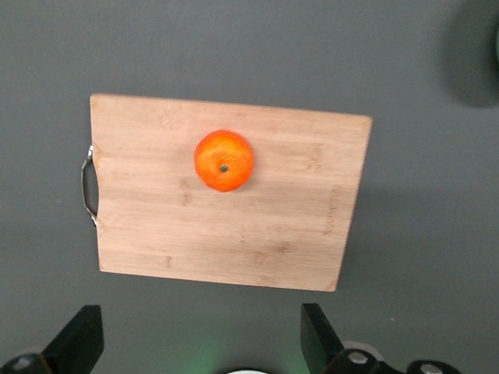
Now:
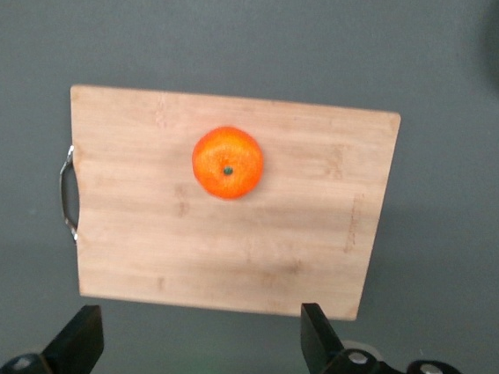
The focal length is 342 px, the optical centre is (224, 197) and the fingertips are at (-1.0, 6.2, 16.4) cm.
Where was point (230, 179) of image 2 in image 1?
[226, 175]
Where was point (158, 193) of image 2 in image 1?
[166, 185]
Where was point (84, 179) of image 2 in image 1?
[102, 173]
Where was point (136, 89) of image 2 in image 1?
[146, 97]
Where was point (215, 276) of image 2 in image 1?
[214, 255]
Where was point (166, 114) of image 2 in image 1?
[172, 119]
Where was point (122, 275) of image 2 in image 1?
[136, 255]
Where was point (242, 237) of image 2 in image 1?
[237, 222]
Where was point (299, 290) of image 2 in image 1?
[286, 266]
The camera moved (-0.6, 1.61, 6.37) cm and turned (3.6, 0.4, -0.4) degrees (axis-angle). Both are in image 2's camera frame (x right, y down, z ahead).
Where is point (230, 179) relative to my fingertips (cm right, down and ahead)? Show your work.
Same point in image 1: (226, 175)
Lens distortion: small
With the camera's turn undone = (226, 175) rotated by (-3.6, -0.4, 0.4) degrees = (224, 197)
Disparity in y = 197 - 179 = 18 px
Pixels from centre = 197 - 197 = 0 px
Depth = (focal length · move down - pixels from centre · move ahead) / disparity = (342 · 1.61 - 0 · 6.37) / 18 = (550.62 - 0) / 18 = 550.62 / 18 = 30.6 cm
Right of the camera = (x - centre x) · depth / focal length = (230 - 224) · 30.6 / 342 = 0.5 cm
Down from the camera = (y - centre y) · depth / focal length = (179 - 197) · 30.6 / 342 = -1.6 cm
Offset = (right, down, depth) - fingertips = (0.5, -1.6, 30.6) - (-1.0, 6.2, 16.4) = (1.5, -7.8, 14.2) cm
Would the fingertips close on that exact spot? no
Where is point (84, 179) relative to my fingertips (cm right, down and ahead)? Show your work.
Same point in image 1: (102, 173)
Lens distortion: small
With the camera's turn undone = (102, 173) rotated by (-3.6, -0.4, 0.4) degrees = (100, 194)
Disparity in x = 100 - 84 = 16 px
Pixels from centre = 100 - 224 = -124 px
Depth = (focal length · move right - pixels from centre · move ahead) / disparity = (342 · (-0.6) - (-124) · 6.37) / 16 = (-205.2 - (-789.88)) / 16 = 584.68 / 16 = 36.5 cm
Right of the camera = (x - centre x) · depth / focal length = (84 - 224) · 36.5 / 342 = -14.9 cm
Down from the camera = (y - centre y) · depth / focal length = (179 - 197) · 36.5 / 342 = -1.9 cm
Offset = (right, down, depth) - fingertips = (-14.9, -1.9, 36.5) - (-1.0, 6.2, 16.4) = (-13.9, -8.1, 20.1) cm
Would the fingertips close on that exact spot? no
